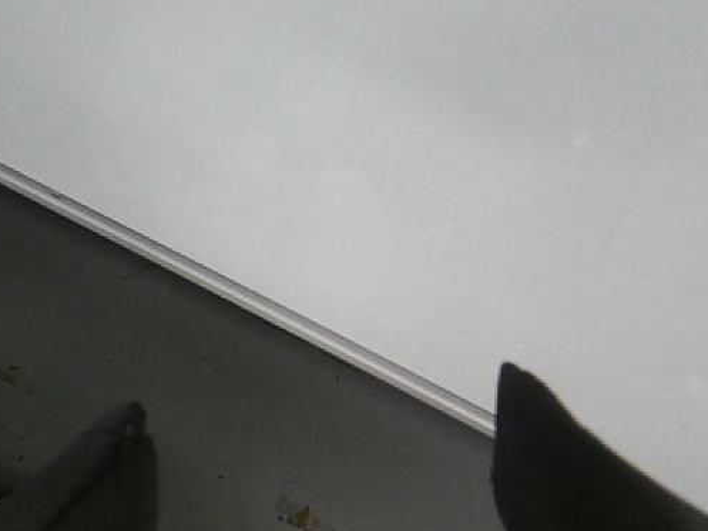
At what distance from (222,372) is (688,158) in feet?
2.69

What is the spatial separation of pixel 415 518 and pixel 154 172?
70.8 centimetres

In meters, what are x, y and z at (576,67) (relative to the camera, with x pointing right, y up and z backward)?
(0.102, 0.091, -0.326)

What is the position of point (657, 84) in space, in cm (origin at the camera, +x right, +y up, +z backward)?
(13.5, 8.1, -31.8)

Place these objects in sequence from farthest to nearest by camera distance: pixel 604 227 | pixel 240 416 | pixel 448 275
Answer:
pixel 240 416, pixel 448 275, pixel 604 227

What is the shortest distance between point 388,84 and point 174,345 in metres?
0.77

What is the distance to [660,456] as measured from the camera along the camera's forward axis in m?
0.43

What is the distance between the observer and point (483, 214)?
386 millimetres

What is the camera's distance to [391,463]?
101.7 cm

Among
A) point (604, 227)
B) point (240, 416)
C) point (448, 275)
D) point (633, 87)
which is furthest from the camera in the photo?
point (240, 416)

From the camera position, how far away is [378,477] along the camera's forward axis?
100.9 centimetres

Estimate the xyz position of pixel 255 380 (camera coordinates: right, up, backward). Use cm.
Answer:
(-14.7, -17.3, -104.1)

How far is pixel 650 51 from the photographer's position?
1.020 feet

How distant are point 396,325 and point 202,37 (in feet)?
0.70

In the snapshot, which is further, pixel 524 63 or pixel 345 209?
pixel 345 209

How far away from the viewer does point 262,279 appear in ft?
1.56

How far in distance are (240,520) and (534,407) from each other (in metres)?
0.94

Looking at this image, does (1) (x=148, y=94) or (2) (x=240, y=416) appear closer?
(1) (x=148, y=94)

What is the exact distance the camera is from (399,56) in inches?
14.02

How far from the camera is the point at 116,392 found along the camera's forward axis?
1015 mm

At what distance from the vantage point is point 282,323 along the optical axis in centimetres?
47.9

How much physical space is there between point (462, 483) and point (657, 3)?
2.721ft

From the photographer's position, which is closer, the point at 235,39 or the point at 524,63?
the point at 524,63
